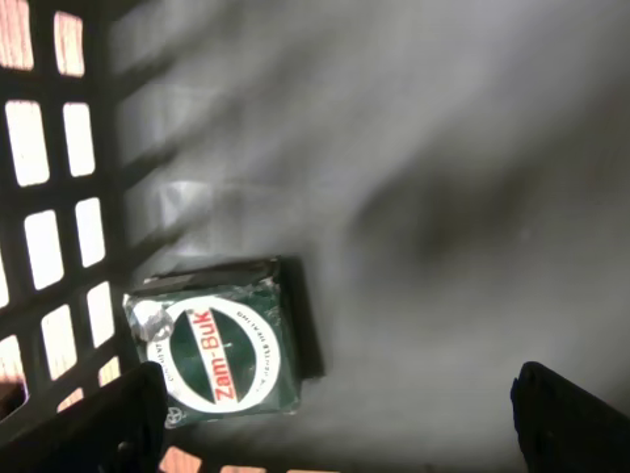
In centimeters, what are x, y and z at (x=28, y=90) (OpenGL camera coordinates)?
(-9.4, 4.8, -14.4)

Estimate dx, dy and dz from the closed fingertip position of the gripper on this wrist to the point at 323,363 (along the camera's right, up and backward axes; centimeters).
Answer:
(0.0, -2.8, -11.5)

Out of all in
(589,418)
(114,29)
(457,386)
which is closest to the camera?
(589,418)

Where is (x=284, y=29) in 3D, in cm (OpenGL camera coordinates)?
(-1.2, 8.4, -17.4)

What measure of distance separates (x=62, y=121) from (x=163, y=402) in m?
0.115

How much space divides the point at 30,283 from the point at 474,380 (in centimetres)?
19.1

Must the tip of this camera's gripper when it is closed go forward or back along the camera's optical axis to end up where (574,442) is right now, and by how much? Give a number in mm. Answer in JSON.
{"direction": "back", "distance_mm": 29}

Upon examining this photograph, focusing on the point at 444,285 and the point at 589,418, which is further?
the point at 444,285

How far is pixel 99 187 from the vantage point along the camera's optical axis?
0.588 ft

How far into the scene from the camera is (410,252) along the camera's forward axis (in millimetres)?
192

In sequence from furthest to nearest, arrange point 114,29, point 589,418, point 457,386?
point 457,386 > point 114,29 > point 589,418

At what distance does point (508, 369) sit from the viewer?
20.3 cm

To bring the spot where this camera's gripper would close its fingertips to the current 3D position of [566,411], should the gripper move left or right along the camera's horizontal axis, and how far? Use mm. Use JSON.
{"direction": "right", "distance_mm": 39}

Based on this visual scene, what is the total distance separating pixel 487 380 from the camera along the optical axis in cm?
20.5

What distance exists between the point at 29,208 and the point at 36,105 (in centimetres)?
3.5

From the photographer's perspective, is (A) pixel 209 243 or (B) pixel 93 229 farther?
(A) pixel 209 243

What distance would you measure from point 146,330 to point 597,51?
0.219 m

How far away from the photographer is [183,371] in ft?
0.616

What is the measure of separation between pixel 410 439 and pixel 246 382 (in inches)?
3.65

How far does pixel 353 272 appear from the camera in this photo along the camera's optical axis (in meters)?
0.197

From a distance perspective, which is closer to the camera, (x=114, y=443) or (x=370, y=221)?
(x=114, y=443)

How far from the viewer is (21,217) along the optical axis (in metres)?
0.142

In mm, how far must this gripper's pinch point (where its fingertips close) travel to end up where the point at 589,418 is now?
50

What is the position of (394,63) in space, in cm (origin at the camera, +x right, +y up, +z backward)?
(3.3, 7.1, -17.3)

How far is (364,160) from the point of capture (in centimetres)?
18.4

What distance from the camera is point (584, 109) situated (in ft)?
0.562

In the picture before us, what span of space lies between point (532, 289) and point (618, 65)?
0.331 ft
